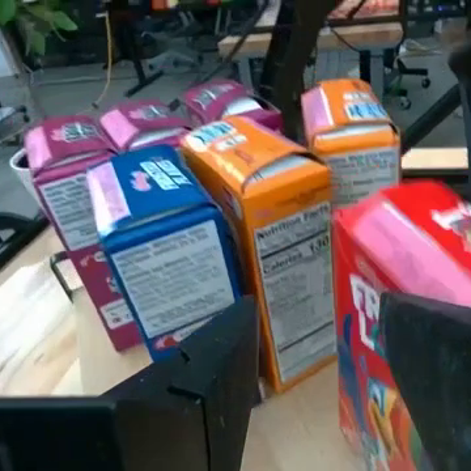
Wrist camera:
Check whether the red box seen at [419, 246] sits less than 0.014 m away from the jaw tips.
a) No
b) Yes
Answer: a
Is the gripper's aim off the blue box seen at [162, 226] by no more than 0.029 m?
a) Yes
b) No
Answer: b
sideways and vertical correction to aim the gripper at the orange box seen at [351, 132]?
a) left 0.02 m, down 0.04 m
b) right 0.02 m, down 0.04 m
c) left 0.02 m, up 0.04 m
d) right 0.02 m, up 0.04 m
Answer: d
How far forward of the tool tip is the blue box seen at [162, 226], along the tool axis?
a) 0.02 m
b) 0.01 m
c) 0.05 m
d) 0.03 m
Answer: c
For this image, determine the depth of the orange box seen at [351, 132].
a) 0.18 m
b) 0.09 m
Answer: a
